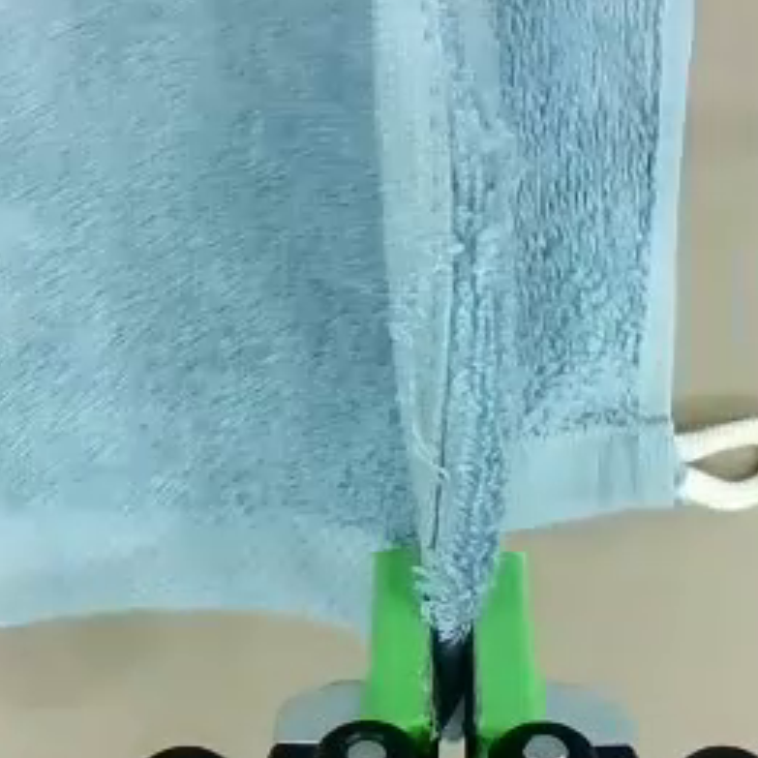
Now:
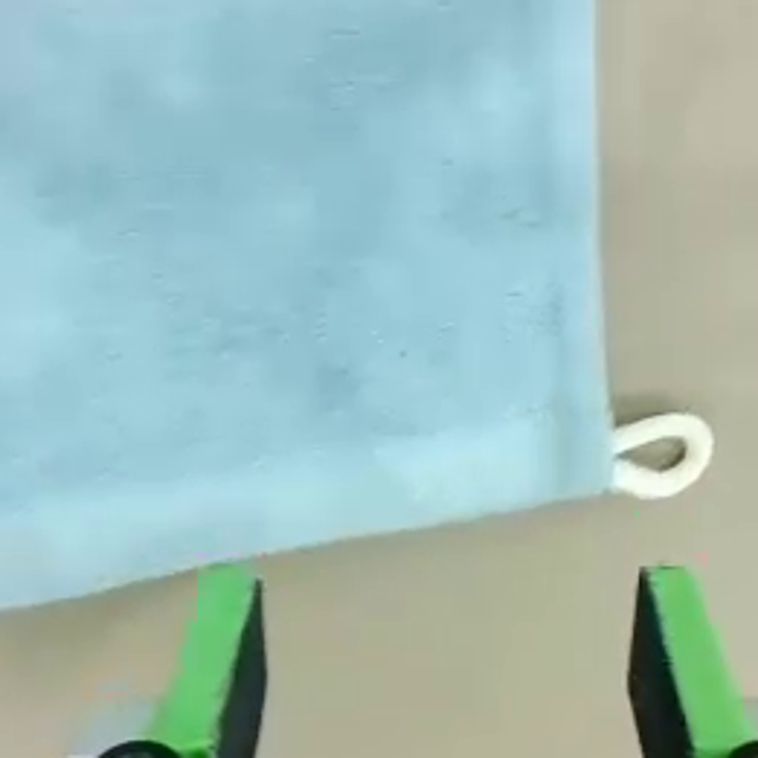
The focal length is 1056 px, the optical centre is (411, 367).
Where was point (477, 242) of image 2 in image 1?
[545, 220]
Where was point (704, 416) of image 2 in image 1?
out of view
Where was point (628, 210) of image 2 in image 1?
[716, 191]
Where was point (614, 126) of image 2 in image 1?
[705, 95]
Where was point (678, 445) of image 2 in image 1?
out of view
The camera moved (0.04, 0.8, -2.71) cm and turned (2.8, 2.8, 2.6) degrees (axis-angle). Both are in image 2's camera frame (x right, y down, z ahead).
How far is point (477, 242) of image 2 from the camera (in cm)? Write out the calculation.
Match in image 1: (545, 220)
Lens distortion: small
Corrected for the turn = (545, 220) rotated by (-2.8, -2.8, -2.6) degrees = (487, 268)
Shift in y = 268 − 242 = 26 px
Pixels from centre = 268 − 367 = -99 px
Depth = (focal length × move down − pixels from centre × move ahead) / shift = (1056 × 0.8 − (-99) × (-2.71)) / 26 = (844.8 − 268.29) / 26 = 576.51 / 26 = 22.2 cm
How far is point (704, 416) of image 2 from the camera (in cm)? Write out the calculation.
Match in image 1: out of view, so can't triangulate
Depth ≈ 25.7 cm
